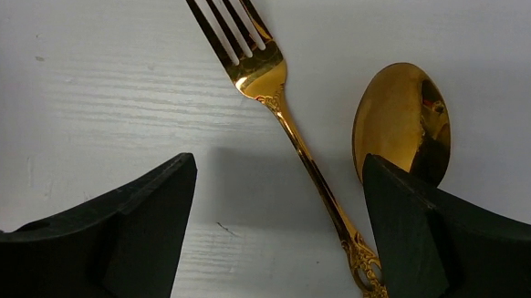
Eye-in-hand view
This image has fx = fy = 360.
If the gripper moved sideways into the handle, which side of the gripper, left or right, would lead into the contact, as the camera sees it? right
Laying a cloth over one half of the frame, right or left, which half leaves the handle uncovered? left
